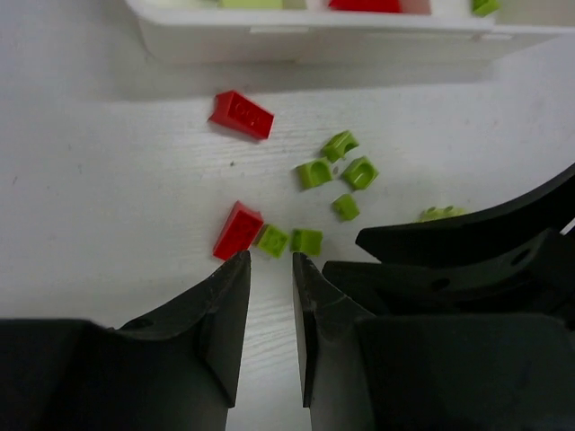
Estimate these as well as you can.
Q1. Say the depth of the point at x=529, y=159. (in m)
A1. 0.310

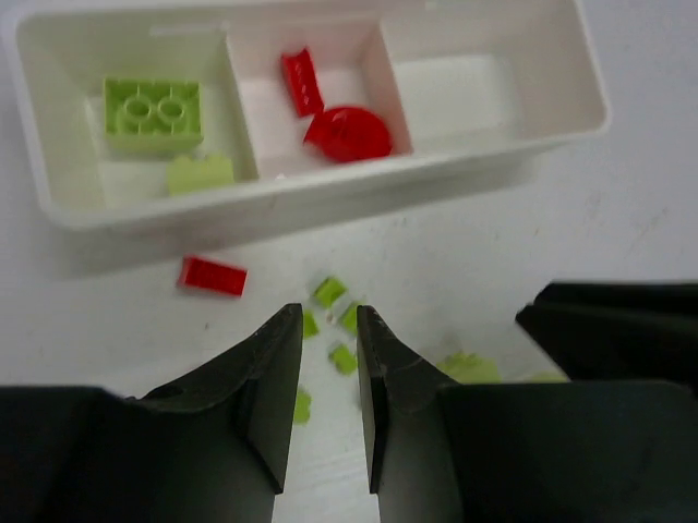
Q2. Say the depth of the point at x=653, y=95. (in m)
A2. 0.344

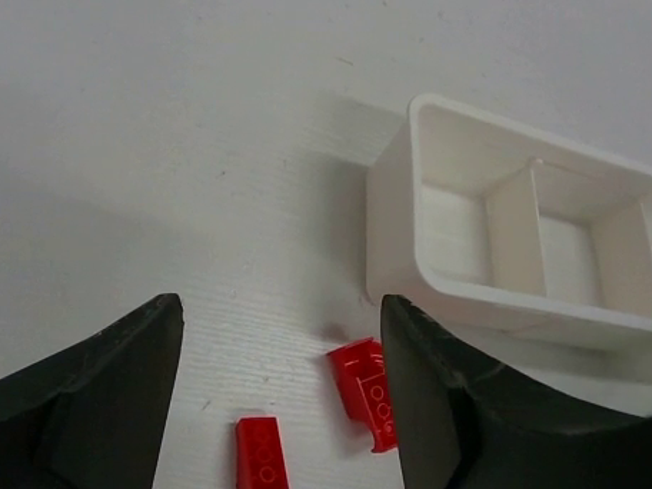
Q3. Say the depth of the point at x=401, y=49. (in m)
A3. 0.359

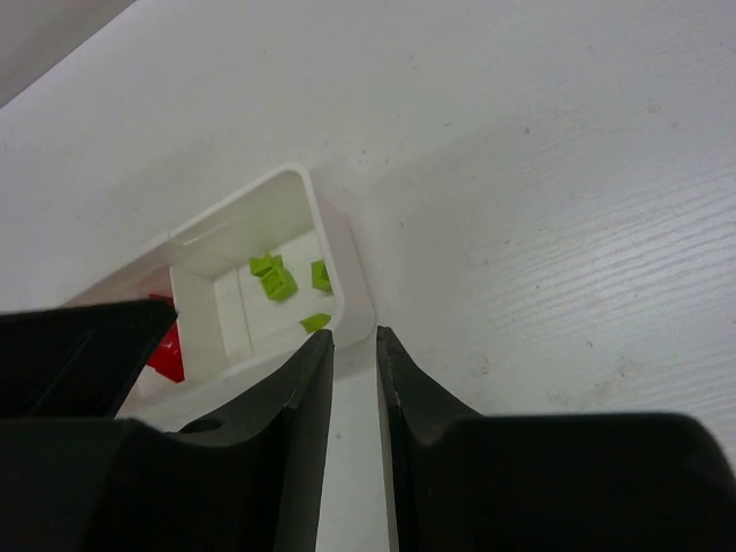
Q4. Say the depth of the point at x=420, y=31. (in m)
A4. 0.297

